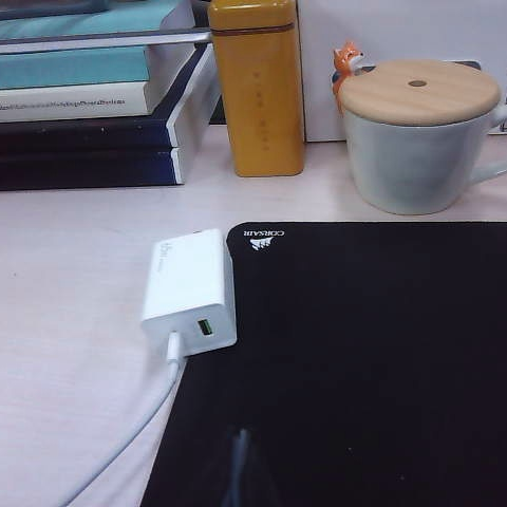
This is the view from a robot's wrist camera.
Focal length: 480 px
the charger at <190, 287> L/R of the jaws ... Left.
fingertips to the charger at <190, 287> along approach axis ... 14.2 centimeters.
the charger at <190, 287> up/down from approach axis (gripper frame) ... 6.6 centimeters down.
